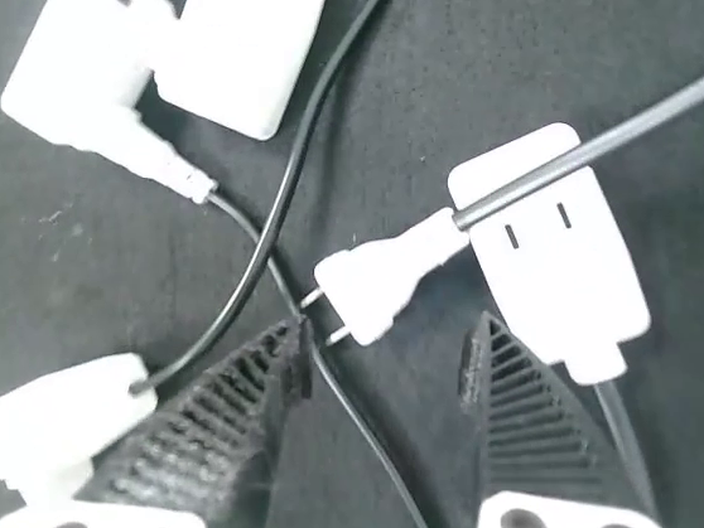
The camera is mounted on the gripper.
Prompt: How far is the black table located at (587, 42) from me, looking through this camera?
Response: ~0.140 meters

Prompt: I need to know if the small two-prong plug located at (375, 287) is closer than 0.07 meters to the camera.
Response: No

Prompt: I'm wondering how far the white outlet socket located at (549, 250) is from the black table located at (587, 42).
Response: ~0.054 meters

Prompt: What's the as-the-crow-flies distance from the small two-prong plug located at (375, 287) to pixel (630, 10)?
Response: ~0.090 meters

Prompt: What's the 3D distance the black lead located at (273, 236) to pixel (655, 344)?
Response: ~0.102 meters

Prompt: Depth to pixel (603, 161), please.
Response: ~0.141 meters

